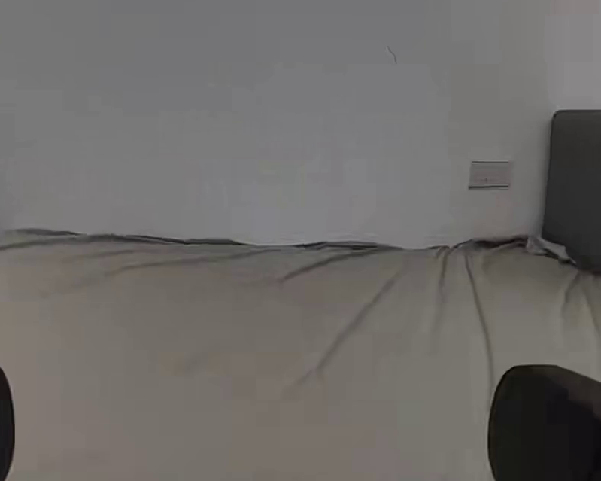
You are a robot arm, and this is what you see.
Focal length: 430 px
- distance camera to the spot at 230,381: 0.71 m
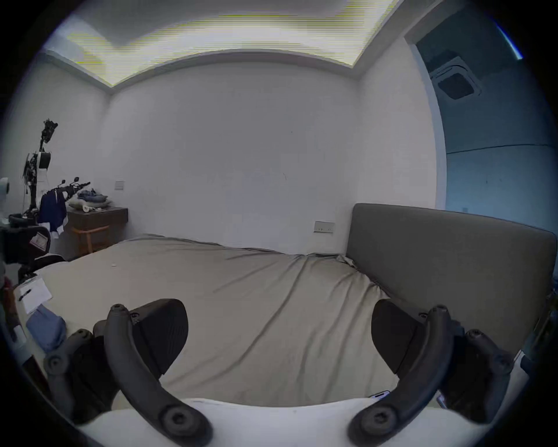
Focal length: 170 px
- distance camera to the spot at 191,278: 0.76 m
